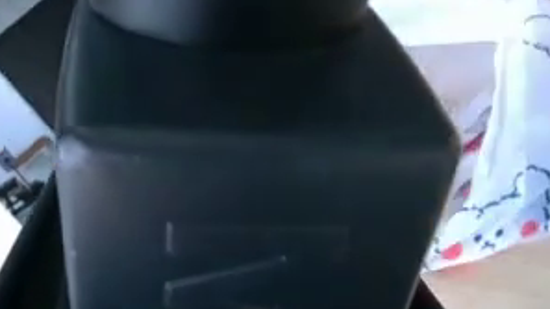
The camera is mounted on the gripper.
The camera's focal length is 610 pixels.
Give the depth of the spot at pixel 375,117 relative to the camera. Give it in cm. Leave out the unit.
5.9
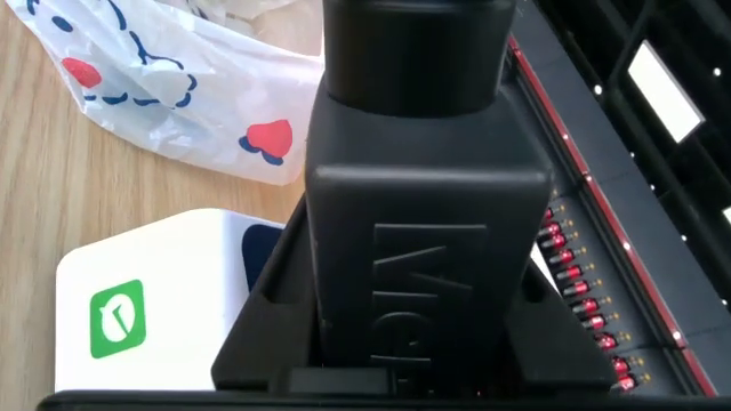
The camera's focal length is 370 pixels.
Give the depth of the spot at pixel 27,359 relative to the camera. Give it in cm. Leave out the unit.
10.1
